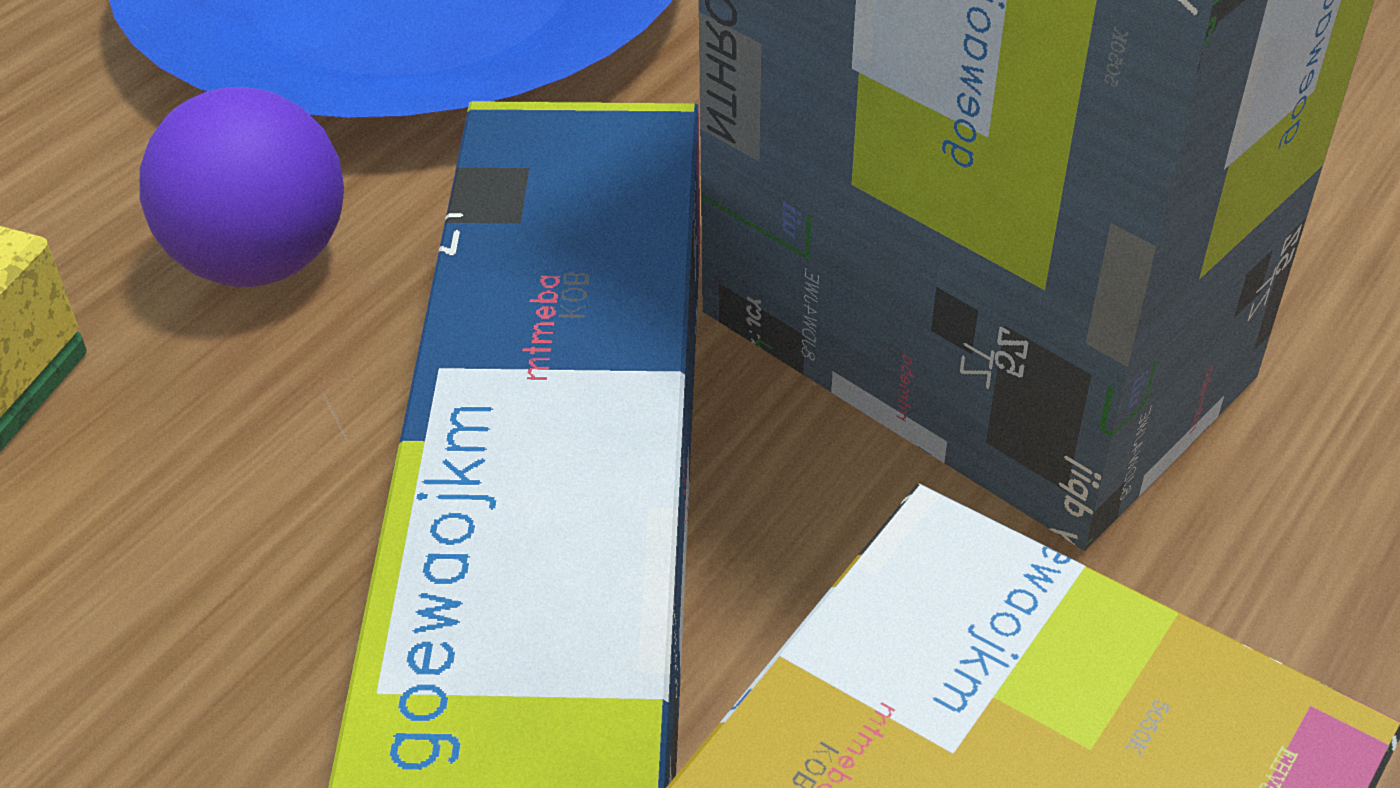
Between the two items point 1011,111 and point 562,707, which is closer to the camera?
point 562,707

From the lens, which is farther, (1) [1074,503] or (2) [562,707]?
(1) [1074,503]

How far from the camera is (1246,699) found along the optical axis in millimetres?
219

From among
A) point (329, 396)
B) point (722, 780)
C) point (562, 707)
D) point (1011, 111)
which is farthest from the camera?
point (329, 396)

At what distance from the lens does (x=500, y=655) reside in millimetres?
273

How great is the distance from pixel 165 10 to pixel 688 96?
13.8cm

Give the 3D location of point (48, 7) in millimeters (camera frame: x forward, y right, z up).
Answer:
(476, -179, 106)

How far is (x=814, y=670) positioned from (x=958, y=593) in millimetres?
23

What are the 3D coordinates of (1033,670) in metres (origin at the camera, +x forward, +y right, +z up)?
(0.223, 0.043, -0.036)

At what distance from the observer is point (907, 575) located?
23.4cm

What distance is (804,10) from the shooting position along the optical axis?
0.309 m

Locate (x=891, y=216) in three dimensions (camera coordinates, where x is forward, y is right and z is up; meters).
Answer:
(0.323, 0.036, 0.033)

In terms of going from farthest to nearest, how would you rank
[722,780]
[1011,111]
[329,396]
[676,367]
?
[329,396] → [676,367] → [1011,111] → [722,780]

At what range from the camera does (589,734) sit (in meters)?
0.263

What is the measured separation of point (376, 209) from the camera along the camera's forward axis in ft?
1.356

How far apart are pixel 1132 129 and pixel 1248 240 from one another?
58 mm

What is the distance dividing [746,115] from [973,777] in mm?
163

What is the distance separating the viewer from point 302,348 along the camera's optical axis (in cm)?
38.0

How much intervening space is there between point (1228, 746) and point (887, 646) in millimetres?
44

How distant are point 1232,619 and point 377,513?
167 mm

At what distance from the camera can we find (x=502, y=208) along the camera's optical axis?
0.350 m

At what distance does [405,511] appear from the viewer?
294 millimetres

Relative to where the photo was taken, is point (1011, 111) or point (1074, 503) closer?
point (1011, 111)
